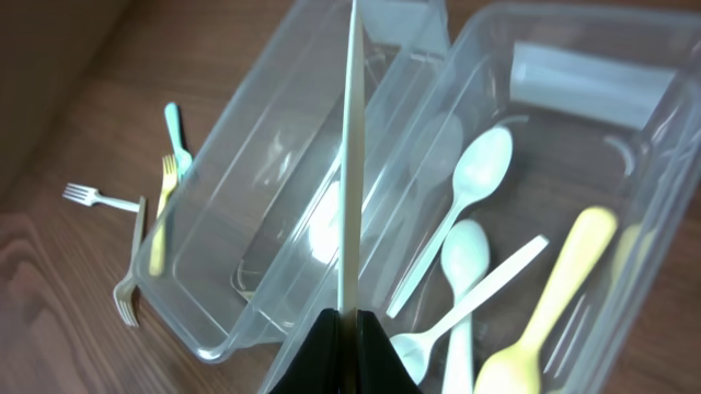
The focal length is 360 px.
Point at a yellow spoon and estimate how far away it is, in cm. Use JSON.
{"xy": [509, 373], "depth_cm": 22.8}
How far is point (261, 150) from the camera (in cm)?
34.6
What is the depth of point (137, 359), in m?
0.372
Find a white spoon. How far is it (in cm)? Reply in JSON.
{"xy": [483, 164], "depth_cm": 27.4}
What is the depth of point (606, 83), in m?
0.221
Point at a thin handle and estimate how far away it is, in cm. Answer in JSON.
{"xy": [595, 226], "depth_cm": 23.4}
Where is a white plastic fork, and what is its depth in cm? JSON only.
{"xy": [79, 193], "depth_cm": 53.3}
